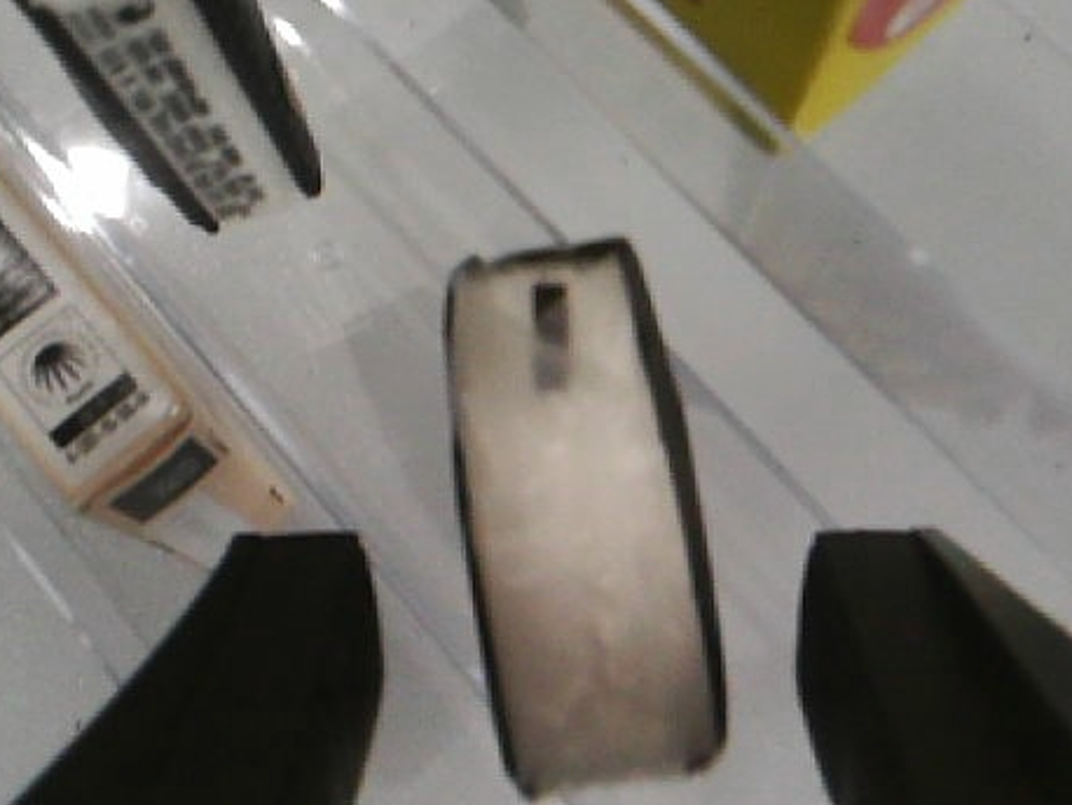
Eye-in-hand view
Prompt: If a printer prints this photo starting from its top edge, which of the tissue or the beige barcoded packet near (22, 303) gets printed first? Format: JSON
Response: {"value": "the beige barcoded packet"}

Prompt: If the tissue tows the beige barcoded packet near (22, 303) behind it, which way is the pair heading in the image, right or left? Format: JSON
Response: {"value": "right"}

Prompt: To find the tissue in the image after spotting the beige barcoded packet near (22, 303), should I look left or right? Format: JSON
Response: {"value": "right"}

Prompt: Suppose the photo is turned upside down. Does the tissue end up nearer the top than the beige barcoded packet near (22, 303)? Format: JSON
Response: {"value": "yes"}

